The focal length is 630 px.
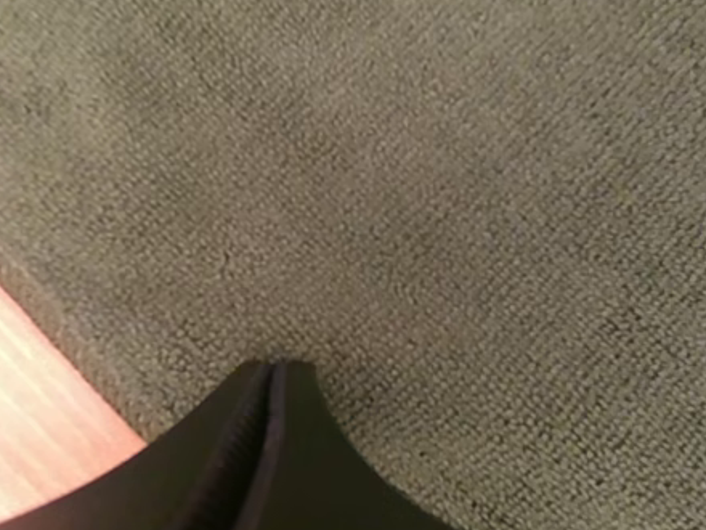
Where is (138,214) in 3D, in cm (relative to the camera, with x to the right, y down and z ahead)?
(-5.7, -1.3, 16.3)

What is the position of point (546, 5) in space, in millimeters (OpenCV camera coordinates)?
(54, -73, 171)

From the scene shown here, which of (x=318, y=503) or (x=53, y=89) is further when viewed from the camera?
(x=53, y=89)

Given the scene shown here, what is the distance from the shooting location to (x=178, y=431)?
114 mm

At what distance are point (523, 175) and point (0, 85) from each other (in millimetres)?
144

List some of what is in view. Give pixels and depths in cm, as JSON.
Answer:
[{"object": "towel", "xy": [459, 172], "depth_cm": 16.6}]

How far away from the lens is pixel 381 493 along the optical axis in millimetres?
93

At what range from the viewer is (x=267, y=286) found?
16.3cm

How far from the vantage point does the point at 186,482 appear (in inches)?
3.65

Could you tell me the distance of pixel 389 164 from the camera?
0.545 ft

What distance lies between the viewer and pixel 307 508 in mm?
86

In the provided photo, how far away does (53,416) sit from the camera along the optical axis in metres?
0.12

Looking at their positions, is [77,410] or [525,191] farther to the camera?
[525,191]

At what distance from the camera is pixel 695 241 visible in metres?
0.17

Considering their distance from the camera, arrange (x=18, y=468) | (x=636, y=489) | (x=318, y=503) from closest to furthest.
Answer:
(x=318, y=503) < (x=18, y=468) < (x=636, y=489)

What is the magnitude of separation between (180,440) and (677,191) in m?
0.14

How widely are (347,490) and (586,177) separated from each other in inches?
4.44

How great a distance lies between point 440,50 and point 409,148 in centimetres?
2.9
